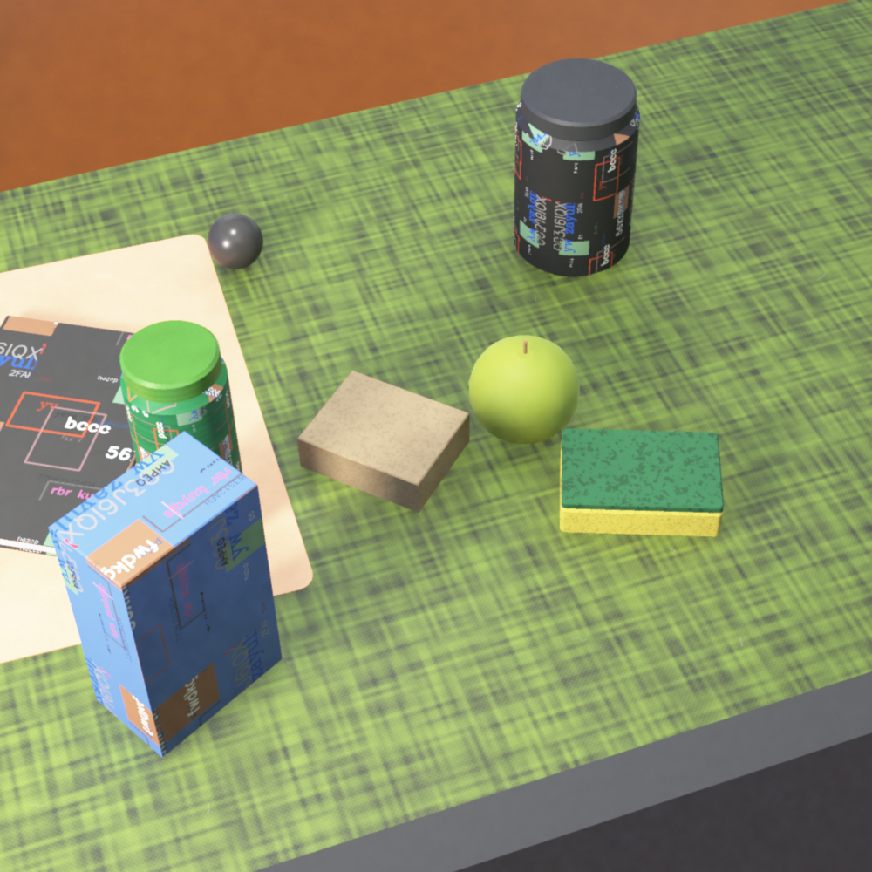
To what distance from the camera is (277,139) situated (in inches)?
52.55

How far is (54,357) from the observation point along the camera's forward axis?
115.4cm

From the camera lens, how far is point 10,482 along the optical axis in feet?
3.532

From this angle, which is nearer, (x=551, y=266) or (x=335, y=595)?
(x=335, y=595)

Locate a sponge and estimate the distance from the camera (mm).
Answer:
(640, 482), 1042 mm

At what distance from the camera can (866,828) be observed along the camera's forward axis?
566 mm

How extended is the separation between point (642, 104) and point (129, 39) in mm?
1659

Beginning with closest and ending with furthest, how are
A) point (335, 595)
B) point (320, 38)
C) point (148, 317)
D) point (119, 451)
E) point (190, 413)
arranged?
point (190, 413)
point (335, 595)
point (119, 451)
point (148, 317)
point (320, 38)

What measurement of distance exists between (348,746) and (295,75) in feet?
6.415

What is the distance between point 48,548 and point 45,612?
46 mm

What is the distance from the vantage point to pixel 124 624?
864 mm

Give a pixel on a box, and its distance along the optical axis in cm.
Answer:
(384, 440), 107.3 cm

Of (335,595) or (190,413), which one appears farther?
(335,595)

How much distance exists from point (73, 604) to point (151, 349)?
15.1 centimetres

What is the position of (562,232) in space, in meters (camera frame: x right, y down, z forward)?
(0.087, -0.141, 1.182)

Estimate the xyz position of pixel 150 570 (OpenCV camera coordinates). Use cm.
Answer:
(-14.2, 6.7, 84.6)

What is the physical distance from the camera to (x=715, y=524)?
1039 mm

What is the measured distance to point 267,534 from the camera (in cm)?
105.6

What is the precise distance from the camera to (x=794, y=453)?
3.597ft
